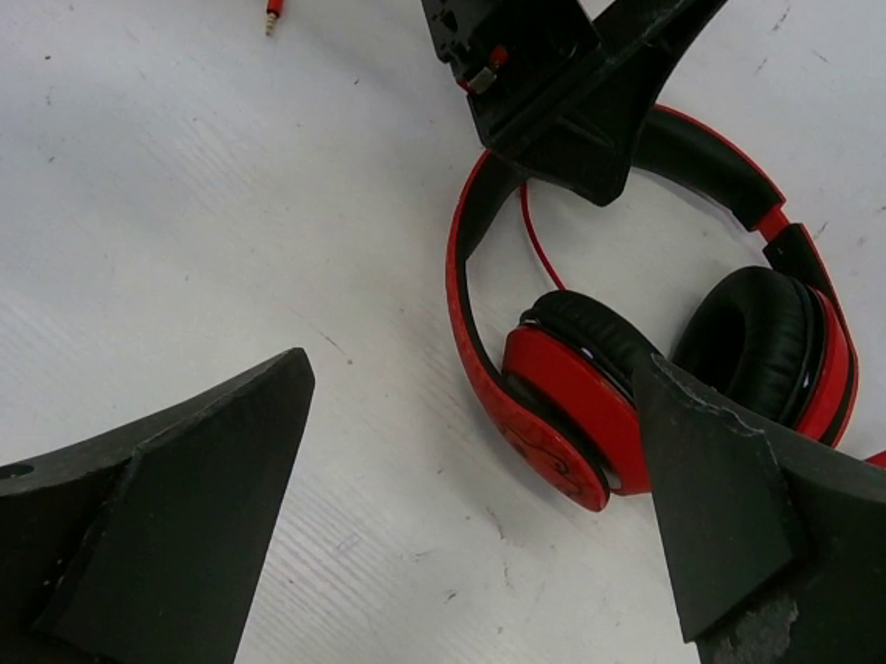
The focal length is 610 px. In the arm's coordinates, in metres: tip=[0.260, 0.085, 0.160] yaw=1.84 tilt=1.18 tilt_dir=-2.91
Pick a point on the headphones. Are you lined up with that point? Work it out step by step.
Headphones: at (560, 383)
Where the gripper would land if it went straight down: (455, 423)
Gap right in the image ≈ 0.037 m
Gap up in the image ≈ 0.009 m
Image right, in the arm's axes = (cos(yaw), sin(yaw)) = (cos(1.84), sin(1.84)) = (-0.266, 0.964)
Image up, in the arm's axes = (-sin(yaw), cos(yaw)) = (-0.964, -0.266)
Move = gap right · image right + gap up · image up = 0.037 · (-0.266, 0.964) + 0.009 · (-0.964, -0.266) = (-0.019, 0.033) m
Target = tip + move = (0.260, 0.085) + (-0.019, 0.033) = (0.241, 0.118) m
Length of the move = √((-0.019)² + 0.033²) = 0.038 m
Lined up (within 0.02 m)? 0.038 ≥ 0.02, so no
